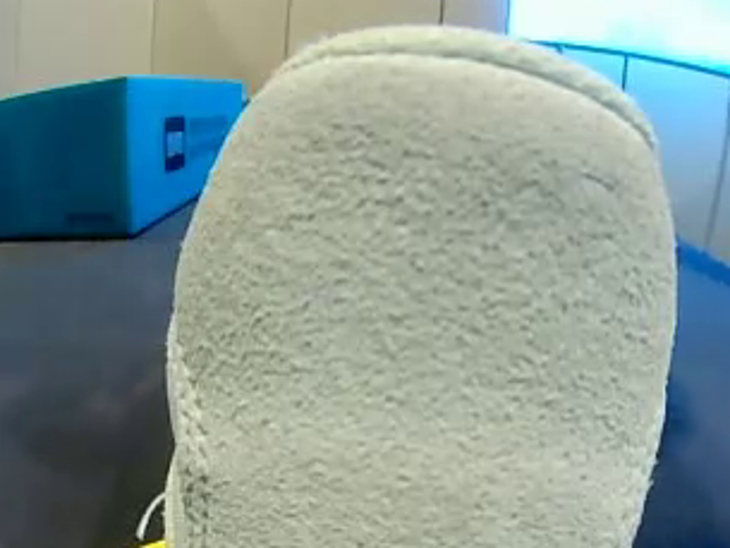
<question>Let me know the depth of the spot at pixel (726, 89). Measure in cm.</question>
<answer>132 centimeters</answer>
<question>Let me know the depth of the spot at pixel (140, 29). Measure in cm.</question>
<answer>231 centimeters</answer>
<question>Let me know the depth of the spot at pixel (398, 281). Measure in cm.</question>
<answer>5 centimeters</answer>
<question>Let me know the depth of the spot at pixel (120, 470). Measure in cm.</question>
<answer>15 centimeters</answer>
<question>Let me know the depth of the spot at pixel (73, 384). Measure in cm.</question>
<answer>20 centimeters</answer>
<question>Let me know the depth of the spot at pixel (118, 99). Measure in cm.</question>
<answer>36 centimeters</answer>
